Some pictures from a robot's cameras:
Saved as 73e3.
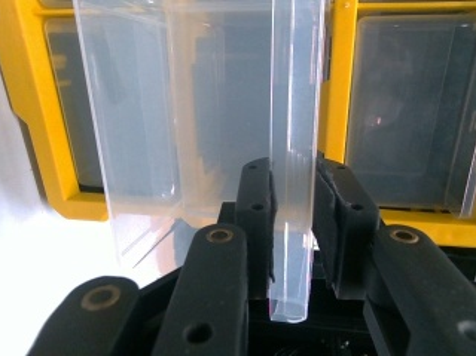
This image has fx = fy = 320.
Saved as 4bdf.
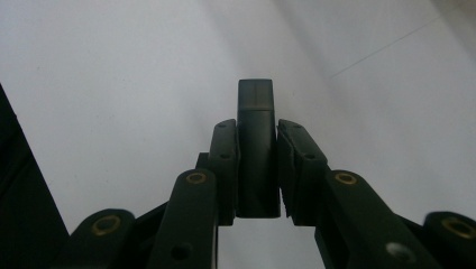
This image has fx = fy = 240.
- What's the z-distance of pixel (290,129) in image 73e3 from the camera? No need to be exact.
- ~0.09m
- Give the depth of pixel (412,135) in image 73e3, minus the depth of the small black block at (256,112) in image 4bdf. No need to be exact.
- 0.10m
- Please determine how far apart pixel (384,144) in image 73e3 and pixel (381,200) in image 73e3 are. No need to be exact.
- ~0.04m
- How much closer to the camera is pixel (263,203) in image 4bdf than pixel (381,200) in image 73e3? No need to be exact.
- 0.12m
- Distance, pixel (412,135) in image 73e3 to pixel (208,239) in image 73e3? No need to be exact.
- ~0.17m
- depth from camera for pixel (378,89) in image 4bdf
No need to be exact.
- ~0.17m
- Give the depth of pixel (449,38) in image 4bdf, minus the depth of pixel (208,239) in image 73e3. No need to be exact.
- 0.11m
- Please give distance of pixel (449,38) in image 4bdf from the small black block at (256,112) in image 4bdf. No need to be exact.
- ~0.18m
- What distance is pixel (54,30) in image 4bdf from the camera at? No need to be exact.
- ~0.18m
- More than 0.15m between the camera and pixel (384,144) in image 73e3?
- Yes
